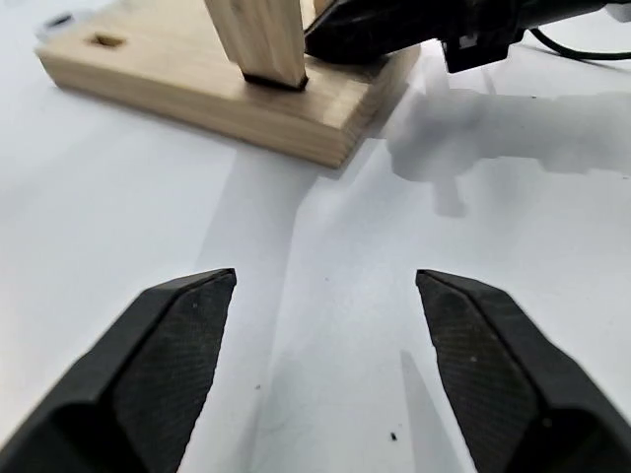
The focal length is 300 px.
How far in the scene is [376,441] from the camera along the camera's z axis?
0.105 m

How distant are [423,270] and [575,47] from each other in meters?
0.276

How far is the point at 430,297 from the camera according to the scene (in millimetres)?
90

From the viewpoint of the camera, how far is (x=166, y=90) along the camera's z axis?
0.187 metres

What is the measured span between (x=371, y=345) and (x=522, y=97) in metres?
0.204

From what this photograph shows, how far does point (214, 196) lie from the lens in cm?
16.6

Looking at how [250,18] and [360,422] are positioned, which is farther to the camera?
[250,18]

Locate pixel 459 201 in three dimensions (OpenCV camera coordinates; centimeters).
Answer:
(7.3, -3.0, 15.8)

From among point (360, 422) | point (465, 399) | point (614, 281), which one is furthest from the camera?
point (614, 281)

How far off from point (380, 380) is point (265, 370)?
0.044m

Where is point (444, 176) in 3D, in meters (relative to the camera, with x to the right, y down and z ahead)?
(0.069, -0.045, 0.168)

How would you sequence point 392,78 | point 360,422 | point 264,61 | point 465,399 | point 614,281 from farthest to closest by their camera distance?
point 392,78 → point 264,61 → point 614,281 → point 360,422 → point 465,399

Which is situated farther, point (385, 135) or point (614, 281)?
point (385, 135)

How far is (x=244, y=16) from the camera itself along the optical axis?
5.61 inches

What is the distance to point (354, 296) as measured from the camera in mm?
133

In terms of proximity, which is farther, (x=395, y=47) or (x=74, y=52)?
(x=74, y=52)

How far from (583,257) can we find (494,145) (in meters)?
0.081

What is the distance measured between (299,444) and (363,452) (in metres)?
0.022

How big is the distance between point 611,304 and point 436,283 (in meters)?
0.101

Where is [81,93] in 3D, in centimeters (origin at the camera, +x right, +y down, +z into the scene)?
(-17.9, -12.3, 22.2)

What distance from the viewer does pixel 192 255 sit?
0.483 ft

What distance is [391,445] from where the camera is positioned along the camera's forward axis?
0.340 feet

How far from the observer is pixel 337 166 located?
17.3cm
